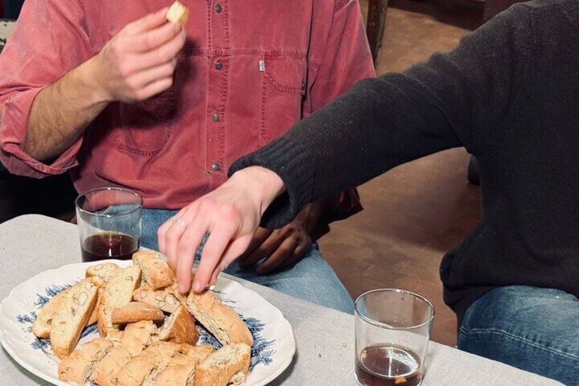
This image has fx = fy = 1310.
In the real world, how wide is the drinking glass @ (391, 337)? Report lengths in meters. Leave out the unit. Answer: 0.07
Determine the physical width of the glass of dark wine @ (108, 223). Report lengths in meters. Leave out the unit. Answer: 0.08
